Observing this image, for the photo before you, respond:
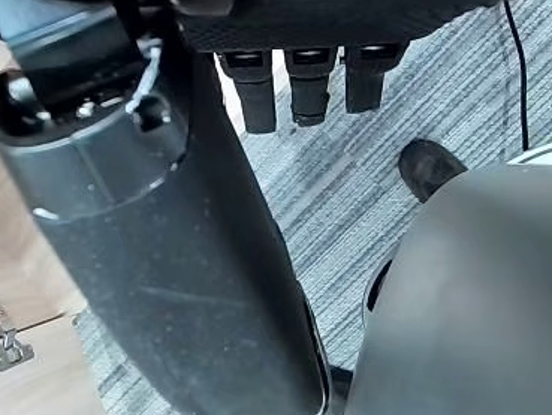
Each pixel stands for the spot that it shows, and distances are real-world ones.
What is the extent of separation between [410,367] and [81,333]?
2.372 feet

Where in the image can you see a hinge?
[3,334]

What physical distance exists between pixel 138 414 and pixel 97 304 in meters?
0.722

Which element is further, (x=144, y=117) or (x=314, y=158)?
(x=314, y=158)

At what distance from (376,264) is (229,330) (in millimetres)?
551

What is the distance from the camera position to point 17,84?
6.0 centimetres

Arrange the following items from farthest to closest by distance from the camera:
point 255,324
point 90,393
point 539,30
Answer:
1. point 90,393
2. point 539,30
3. point 255,324

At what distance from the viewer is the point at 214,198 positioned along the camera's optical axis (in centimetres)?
6.8

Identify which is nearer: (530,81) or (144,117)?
(144,117)

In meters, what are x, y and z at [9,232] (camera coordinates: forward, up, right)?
(0.663, -0.037, -0.397)

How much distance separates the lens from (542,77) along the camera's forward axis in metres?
0.539

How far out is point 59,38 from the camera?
5.4 cm

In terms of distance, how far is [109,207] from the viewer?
60mm

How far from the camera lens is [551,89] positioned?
0.538m

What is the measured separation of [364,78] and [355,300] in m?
0.523

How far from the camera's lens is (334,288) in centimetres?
62.6

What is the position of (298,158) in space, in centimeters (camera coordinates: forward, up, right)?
(63.1, 7.1, 3.1)

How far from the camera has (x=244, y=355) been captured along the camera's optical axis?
0.081 meters
